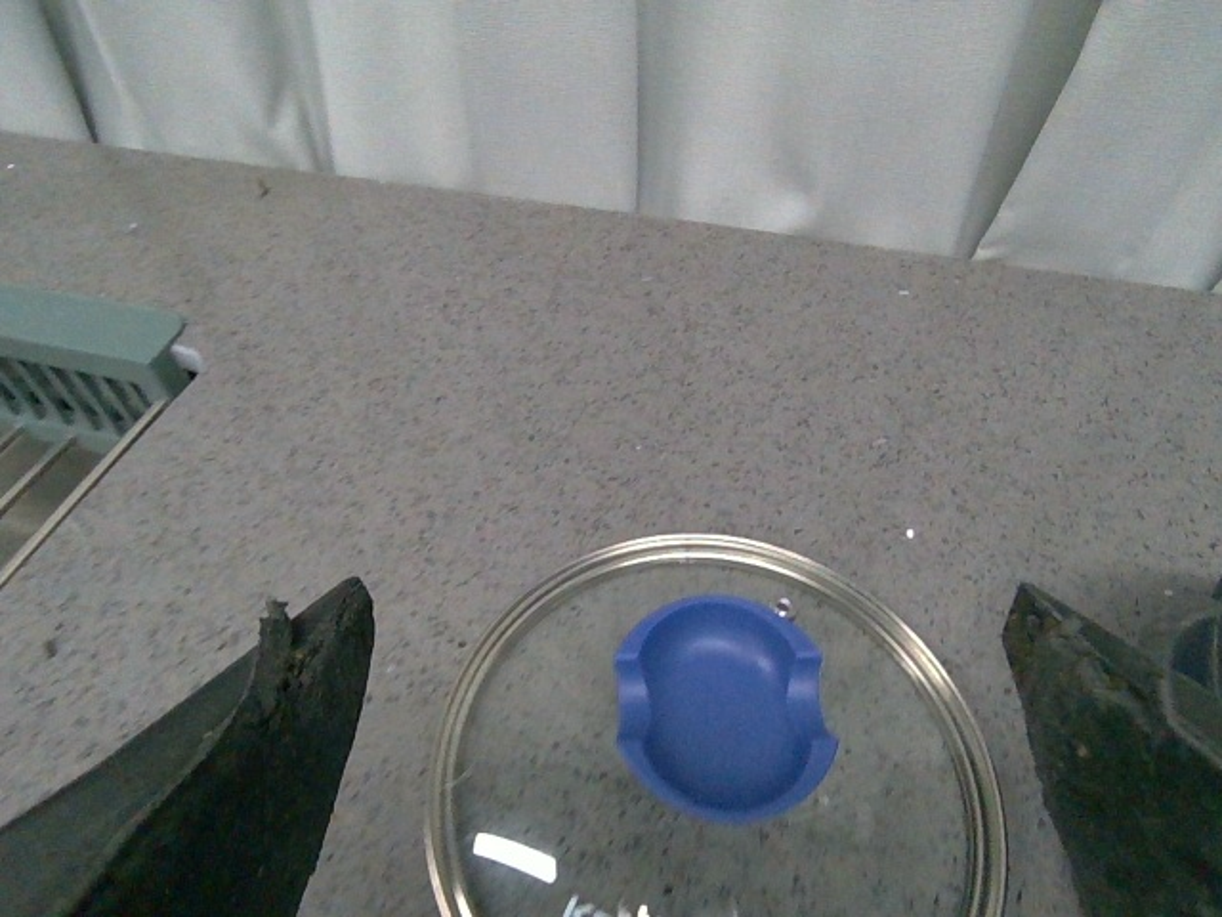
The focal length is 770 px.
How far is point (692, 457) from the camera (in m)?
0.322
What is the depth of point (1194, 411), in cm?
34.3
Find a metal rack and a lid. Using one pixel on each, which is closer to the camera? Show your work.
Metal rack: pixel (75, 381), depth ≈ 38.3 cm
Lid: pixel (499, 763), depth ≈ 23.2 cm
Comparison: 23.2 < 38.3
Closer: lid
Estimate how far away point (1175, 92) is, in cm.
33.8
